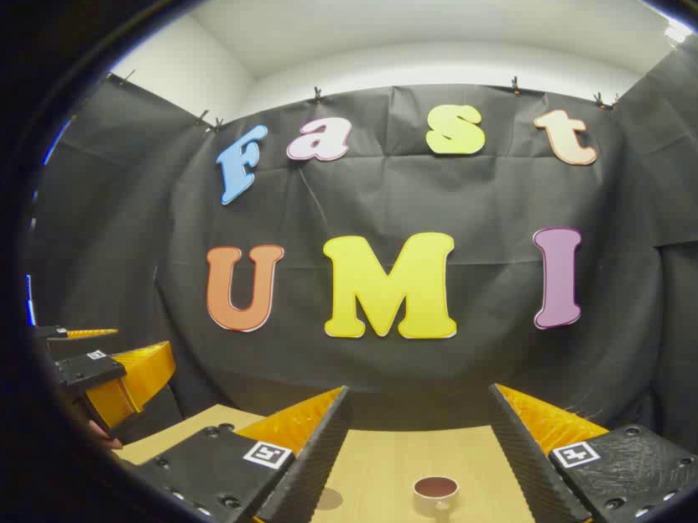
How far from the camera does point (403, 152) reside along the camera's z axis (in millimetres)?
787

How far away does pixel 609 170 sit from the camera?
53.6 centimetres

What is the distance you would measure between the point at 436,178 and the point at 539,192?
320mm

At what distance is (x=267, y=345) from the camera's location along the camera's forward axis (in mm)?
758

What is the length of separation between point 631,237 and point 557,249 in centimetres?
32.6

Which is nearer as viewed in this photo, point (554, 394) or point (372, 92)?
point (554, 394)

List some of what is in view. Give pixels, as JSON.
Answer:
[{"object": "small cup", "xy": [435, 494]}]

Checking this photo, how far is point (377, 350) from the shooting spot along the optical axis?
2.219 feet

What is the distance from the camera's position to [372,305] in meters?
0.698

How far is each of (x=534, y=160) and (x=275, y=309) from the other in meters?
0.971

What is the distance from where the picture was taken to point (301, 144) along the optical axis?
897 millimetres

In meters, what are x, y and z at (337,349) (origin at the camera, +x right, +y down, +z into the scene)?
(-0.041, 0.272, 0.705)

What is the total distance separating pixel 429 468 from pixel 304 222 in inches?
32.93

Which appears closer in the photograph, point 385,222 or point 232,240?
point 385,222

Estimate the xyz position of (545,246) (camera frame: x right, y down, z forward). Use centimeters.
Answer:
(51.6, -5.2, 57.5)

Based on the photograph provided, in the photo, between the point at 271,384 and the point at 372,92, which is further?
the point at 372,92

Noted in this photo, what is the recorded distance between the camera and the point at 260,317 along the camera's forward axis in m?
0.783

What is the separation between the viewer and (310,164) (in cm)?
84.9
